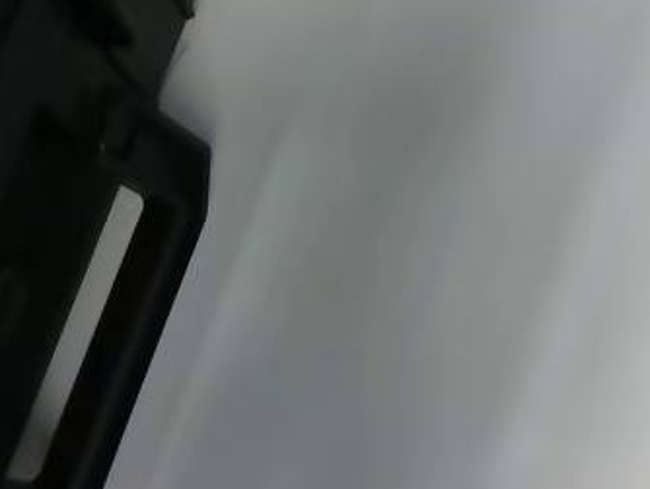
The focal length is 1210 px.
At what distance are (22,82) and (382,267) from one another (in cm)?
12.2

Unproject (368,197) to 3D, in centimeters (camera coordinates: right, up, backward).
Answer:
(1.2, 1.3, -33.5)

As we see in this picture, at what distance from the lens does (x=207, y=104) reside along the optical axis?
342 millimetres

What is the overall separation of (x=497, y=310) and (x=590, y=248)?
0.029m

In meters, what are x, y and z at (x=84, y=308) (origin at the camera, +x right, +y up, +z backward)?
(-0.068, -0.019, -0.340)

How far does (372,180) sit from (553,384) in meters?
0.071

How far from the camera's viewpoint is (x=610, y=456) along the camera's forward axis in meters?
0.328

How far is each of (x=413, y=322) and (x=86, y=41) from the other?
118 millimetres

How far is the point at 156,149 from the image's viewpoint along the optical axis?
0.997 ft

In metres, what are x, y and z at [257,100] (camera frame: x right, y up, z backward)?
(-0.019, 0.041, -0.340)

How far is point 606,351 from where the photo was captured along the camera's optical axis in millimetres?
330

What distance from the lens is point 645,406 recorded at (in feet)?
1.078

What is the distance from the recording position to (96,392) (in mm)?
311

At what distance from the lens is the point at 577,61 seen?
336mm

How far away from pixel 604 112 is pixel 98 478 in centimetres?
16.6

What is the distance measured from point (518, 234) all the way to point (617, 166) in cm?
3.2

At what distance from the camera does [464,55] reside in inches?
13.27

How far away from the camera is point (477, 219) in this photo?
0.333 m
